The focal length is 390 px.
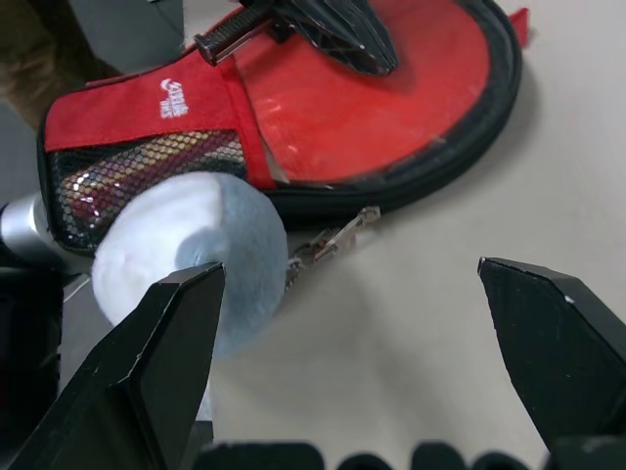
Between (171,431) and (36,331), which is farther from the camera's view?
(36,331)

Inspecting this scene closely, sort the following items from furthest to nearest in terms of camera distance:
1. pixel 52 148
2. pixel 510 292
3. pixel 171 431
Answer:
pixel 52 148, pixel 510 292, pixel 171 431

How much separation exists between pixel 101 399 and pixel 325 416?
0.128 m

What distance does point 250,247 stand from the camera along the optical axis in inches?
5.24

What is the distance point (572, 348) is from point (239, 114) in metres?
0.203

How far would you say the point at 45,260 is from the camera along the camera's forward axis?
315mm

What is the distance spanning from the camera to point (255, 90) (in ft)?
0.772

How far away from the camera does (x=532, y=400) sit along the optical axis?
8.0cm

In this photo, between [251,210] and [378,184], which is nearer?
[251,210]

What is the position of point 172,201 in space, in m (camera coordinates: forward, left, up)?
(0.138, 0.049, 0.012)

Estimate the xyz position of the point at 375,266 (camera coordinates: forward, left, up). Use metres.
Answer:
(0.190, -0.031, -0.016)

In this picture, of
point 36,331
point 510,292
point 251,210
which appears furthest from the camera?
point 36,331

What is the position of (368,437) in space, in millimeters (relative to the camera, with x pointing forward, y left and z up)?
(160, -24, -83)

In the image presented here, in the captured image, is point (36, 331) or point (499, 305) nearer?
point (499, 305)

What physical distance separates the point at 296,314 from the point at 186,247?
0.251 feet

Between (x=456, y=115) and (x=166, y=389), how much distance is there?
19.5 centimetres

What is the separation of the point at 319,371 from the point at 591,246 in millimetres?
135

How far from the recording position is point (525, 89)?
8.43 inches

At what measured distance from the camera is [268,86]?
23.6cm

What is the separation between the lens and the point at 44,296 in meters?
0.317

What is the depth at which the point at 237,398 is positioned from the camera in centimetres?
17.2

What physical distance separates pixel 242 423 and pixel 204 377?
9.6 centimetres

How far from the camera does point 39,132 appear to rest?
0.241m
